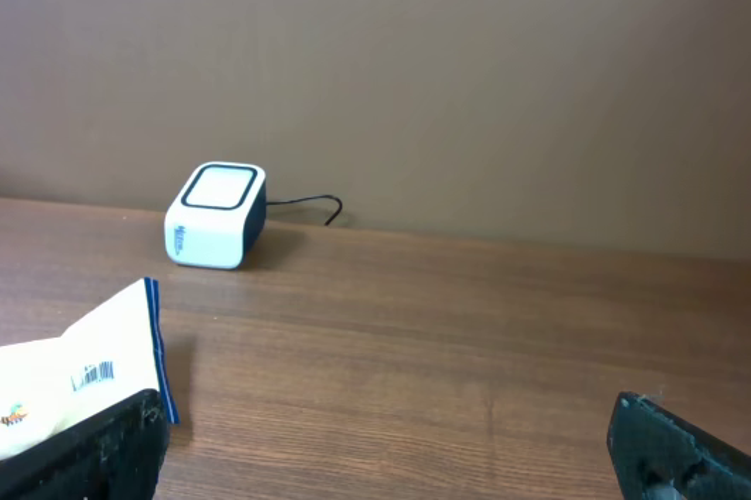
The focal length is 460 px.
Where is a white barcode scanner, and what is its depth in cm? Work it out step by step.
Position in the image: (218, 209)
Edge pixels: (169, 209), (264, 220)
Apparent size = sqrt((264 - 169)**2 + (220 - 209)**2) = 96 px
Actual size ~ 10.4 cm
Distance from the camera = focal length * actual size / apparent size = 460 * 10.4 / 96 = 49.8 cm
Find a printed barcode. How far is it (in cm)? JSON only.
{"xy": [96, 373], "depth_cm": 31.5}
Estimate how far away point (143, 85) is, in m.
0.589
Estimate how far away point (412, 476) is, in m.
0.290
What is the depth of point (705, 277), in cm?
56.2
